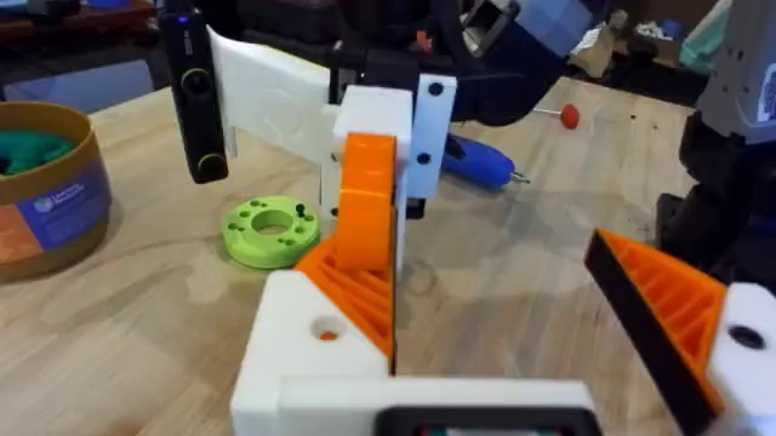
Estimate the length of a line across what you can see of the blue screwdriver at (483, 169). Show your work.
Real span ≈ 4.6 cm
Opposite edges: (477, 184), (493, 148)
Span in pixels = √((493 - 477)² + (184 - 148)²) = 39 px
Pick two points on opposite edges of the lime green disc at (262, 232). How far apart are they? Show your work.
Real span ≈ 8.6 cm
Opposite edges: (222, 232), (319, 232)
Span in pixels = 319 - 222 = 97 px
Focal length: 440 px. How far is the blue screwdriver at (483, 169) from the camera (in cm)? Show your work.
Distance from the camera = focal length × real span / span in pixels = 440 × 4.6 / 39 = 51.9 cm
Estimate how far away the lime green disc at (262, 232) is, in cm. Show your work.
Distance from the camera = focal length × real span / span in pixels = 440 × 8.6 / 97 = 39.0 cm
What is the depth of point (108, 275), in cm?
36.9
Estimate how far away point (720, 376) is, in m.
0.105
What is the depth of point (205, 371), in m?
0.309
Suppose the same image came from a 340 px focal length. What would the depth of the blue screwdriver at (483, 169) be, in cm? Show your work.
Distance from the camera = focal length × real span / span in pixels = 340 × 4.6 / 39 = 40.1 cm
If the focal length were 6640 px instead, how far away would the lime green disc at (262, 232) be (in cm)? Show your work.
Distance from the camera = focal length × real span / span in pixels = 6640 × 8.6 / 97 = 588.7 cm
